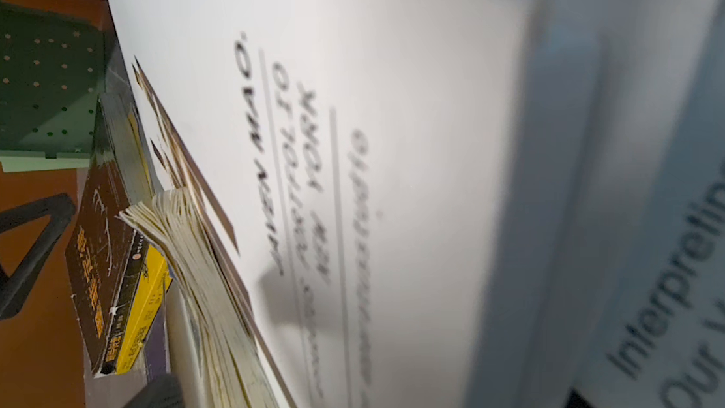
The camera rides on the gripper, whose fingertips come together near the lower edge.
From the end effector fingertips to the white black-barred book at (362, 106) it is 7.5 centimetres.
